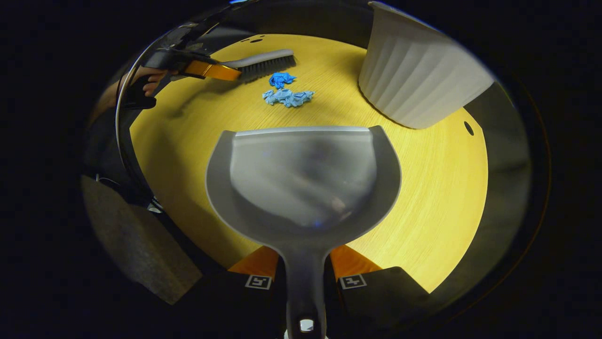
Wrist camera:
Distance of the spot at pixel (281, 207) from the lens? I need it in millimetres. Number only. 158
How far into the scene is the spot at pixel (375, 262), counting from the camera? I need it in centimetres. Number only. 15.2
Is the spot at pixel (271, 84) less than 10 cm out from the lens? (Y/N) N.
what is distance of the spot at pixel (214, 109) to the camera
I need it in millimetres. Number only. 234
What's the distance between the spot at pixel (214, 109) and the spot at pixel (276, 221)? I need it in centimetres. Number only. 26.2
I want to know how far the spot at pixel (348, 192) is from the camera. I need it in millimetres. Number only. 158
